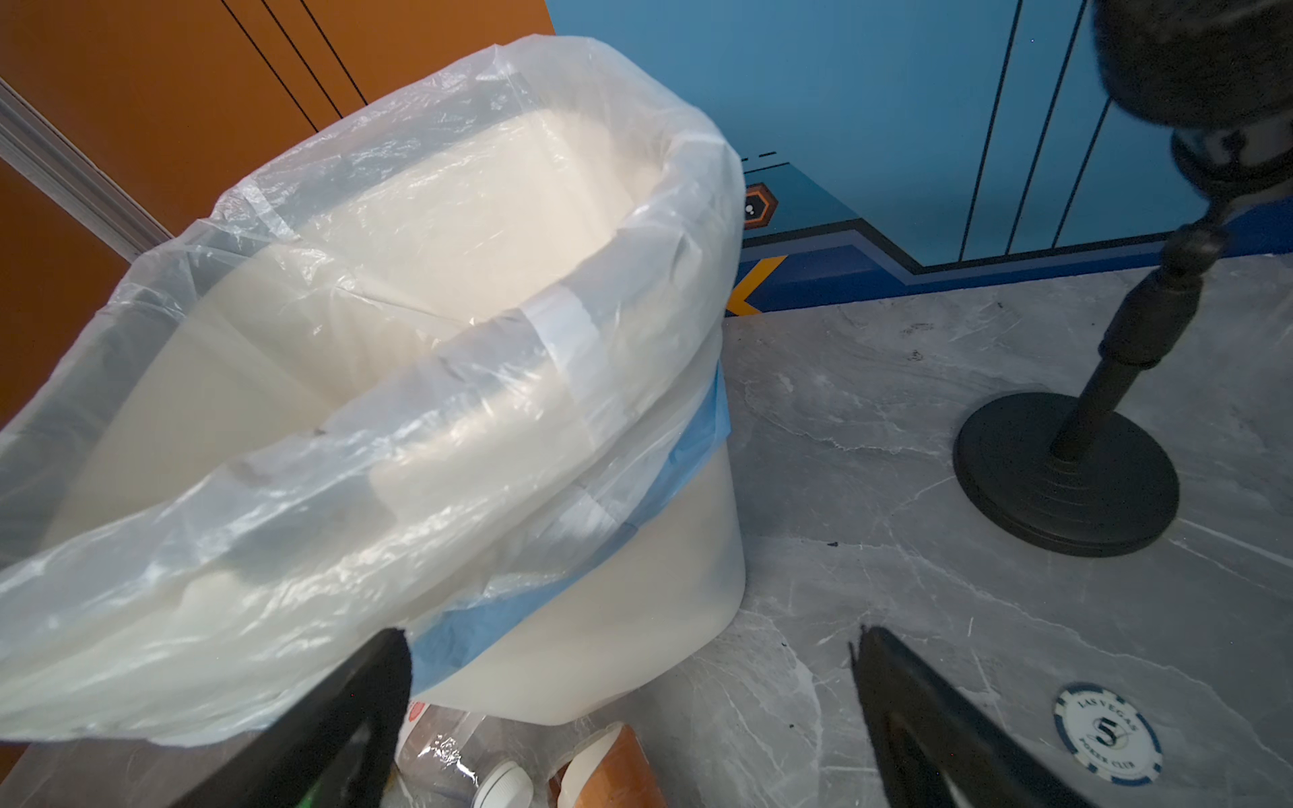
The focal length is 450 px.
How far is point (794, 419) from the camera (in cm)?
40.6
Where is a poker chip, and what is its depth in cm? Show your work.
Location: (1106, 733)
Endpoints: (1079, 762), (1136, 710)
Size in the image = √((1136 - 1079)² + (762 - 710)²) = 77 px
True size ≈ 4.0 cm
Distance = focal length · true size / size in the image = 450 · 4.0 / 77 = 23.4 cm
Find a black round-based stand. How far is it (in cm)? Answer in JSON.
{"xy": [1098, 506], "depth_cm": 28.3}
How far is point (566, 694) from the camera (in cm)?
25.6
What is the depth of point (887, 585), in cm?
30.5
